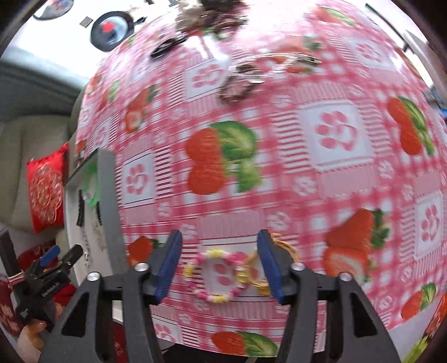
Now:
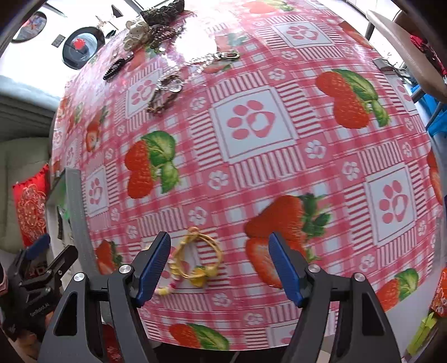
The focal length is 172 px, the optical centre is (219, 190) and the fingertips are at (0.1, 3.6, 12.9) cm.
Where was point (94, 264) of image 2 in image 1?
[124, 261]
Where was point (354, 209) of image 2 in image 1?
[406, 226]
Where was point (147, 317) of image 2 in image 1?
[186, 323]
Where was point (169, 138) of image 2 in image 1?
[247, 131]
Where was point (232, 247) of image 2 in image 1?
[311, 255]
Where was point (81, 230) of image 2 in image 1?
[112, 222]
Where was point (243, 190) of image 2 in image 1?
[328, 199]
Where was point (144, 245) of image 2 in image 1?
[203, 248]
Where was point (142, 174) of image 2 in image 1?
[209, 167]
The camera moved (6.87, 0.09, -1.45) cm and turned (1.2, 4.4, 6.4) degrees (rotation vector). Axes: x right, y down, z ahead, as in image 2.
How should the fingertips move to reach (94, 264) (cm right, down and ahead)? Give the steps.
Match in image 1: (124, 261)
Lens distortion: too large to triangulate
Depth by eye ≈ 21.7 cm
Right of the camera ≈ -21.5 cm
Down from the camera ≈ 12.6 cm
From the fingertips = (right, down, depth) − fingertips = (-21.5, 12.6, 21.7) − (0.1, 3.6, 12.9) = (-21.6, 9.0, 8.8) cm
Between the fingers? no
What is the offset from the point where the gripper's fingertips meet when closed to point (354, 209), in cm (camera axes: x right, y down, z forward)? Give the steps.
Match in image 1: (406, 226)
Lens distortion: too large to triangulate
Depth by eye ≈ 12.3 cm
Right of the camera ≈ 12.6 cm
Down from the camera ≈ 1.8 cm
From the fingertips = (right, down, depth) − fingertips = (12.6, 1.8, 12.3) − (0.1, 3.6, 12.9) = (12.5, -1.8, -0.6) cm
Between the fingers? no
